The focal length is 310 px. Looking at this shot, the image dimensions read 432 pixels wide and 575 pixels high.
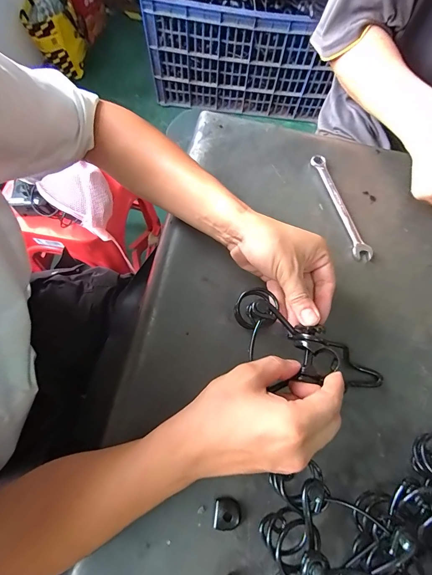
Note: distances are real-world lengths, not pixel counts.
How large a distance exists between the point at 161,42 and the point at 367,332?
4.336ft

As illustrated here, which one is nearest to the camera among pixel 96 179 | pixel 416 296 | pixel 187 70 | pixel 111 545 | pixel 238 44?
pixel 111 545

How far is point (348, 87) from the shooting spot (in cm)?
48.6

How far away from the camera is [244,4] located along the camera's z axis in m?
1.047

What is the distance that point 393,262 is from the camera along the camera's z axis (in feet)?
1.343

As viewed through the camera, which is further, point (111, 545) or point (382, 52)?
point (382, 52)

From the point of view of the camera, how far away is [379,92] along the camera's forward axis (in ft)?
1.451

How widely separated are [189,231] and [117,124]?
15.3 cm

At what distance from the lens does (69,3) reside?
4.142ft

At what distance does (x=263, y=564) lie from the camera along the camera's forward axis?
0.294m

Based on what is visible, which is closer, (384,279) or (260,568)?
(260,568)

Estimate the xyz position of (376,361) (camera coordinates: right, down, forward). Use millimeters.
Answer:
(187, 86, 359)

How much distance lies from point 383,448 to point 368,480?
37mm

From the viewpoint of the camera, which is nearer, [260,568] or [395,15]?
[260,568]

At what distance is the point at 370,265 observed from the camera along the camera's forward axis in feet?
1.331

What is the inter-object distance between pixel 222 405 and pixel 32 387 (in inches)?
12.44

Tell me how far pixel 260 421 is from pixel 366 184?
14.83 inches

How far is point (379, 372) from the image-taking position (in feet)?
1.168

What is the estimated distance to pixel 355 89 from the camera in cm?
47.5

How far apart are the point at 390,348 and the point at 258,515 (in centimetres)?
23.3

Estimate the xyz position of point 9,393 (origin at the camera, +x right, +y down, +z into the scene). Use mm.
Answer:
(-261, 134, 390)

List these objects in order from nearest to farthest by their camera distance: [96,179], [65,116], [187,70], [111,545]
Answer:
[111,545]
[65,116]
[96,179]
[187,70]

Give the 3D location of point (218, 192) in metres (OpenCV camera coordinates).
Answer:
(0.003, -0.102, 0.331)
